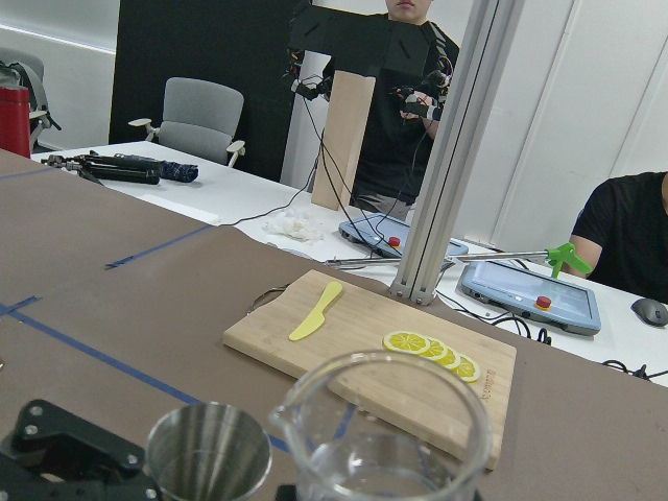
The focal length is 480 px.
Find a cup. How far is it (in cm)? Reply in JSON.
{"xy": [207, 449], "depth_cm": 21.7}
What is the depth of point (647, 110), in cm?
218.6
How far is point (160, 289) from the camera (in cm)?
67.1
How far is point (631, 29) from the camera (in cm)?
212.1
